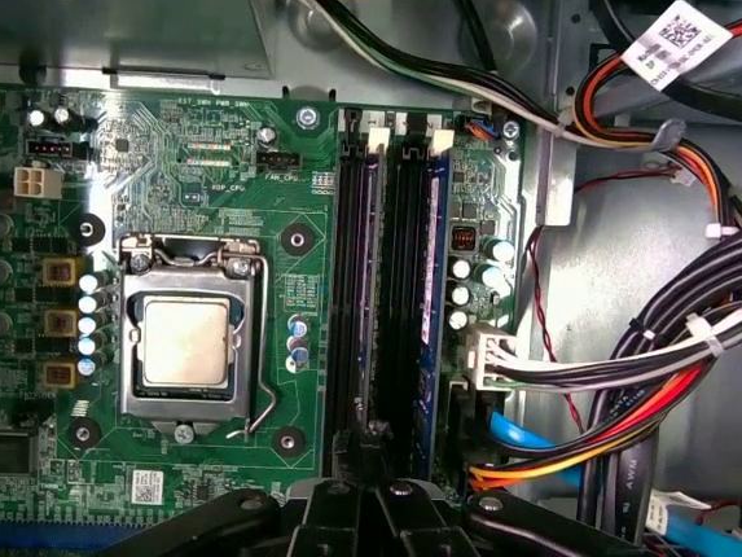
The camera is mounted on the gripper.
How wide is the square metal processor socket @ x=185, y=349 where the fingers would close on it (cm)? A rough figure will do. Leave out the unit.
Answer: 3
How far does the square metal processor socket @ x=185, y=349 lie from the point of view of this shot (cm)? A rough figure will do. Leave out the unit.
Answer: 18
